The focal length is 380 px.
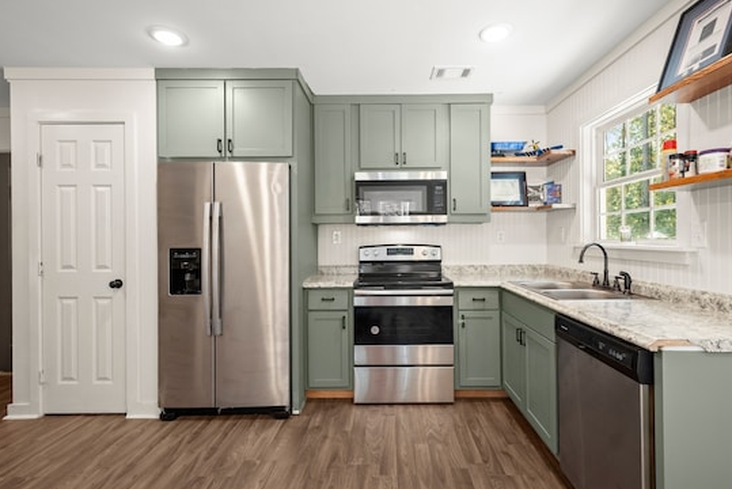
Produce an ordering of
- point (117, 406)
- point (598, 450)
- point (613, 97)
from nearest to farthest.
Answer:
1. point (598, 450)
2. point (613, 97)
3. point (117, 406)

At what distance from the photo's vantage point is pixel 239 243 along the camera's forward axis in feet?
8.83

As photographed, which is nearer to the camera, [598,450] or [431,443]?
[598,450]

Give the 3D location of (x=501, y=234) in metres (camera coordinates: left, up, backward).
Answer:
(-1.29, 0.10, -3.48)

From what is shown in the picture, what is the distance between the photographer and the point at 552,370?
199 centimetres

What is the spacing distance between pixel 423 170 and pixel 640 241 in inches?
65.4

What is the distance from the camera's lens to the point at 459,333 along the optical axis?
294 centimetres

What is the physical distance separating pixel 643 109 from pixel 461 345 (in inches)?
80.3

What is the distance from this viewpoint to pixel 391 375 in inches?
114

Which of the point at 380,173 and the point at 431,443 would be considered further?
the point at 380,173

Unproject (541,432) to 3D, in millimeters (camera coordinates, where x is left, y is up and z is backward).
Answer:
(-1014, -1080, -2138)

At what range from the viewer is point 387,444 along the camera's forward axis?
2.35 meters

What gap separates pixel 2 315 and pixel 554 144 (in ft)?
17.8

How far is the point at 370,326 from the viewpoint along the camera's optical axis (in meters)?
2.90

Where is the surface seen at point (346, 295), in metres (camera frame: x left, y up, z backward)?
(0.14, -0.40, -2.97)

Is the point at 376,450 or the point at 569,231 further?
the point at 569,231

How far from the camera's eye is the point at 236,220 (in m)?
2.68

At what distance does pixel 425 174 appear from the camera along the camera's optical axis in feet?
10.2

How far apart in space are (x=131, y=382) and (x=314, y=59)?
2.63 m

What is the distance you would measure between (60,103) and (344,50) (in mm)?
2109

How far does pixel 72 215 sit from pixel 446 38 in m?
2.86

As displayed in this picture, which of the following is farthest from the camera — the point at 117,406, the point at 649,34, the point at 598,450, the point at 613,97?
the point at 117,406

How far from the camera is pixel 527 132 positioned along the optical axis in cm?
344
